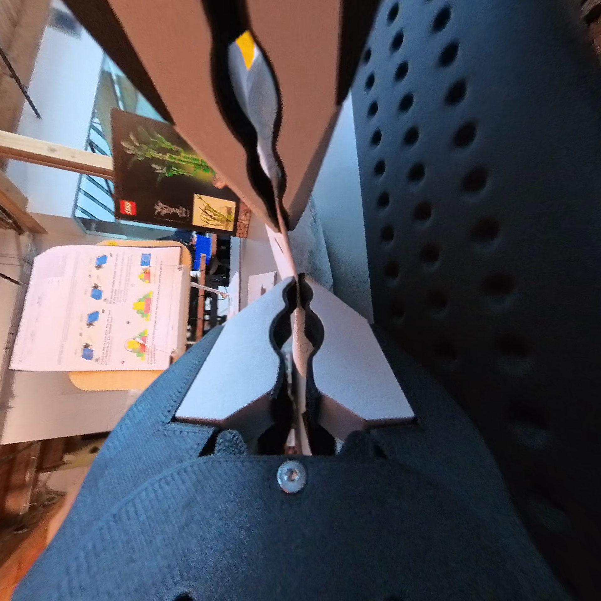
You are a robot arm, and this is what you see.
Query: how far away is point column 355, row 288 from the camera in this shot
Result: 19.8 cm.
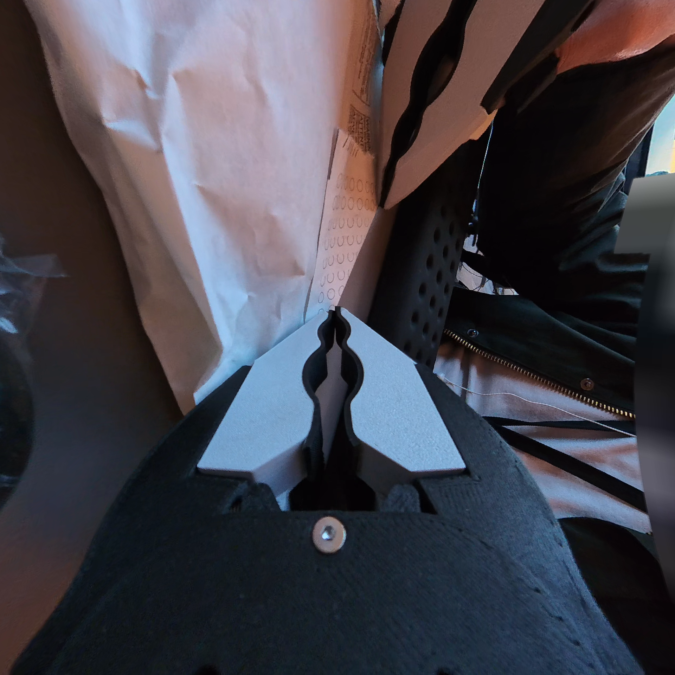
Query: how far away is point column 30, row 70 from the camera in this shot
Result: 6.3 cm.
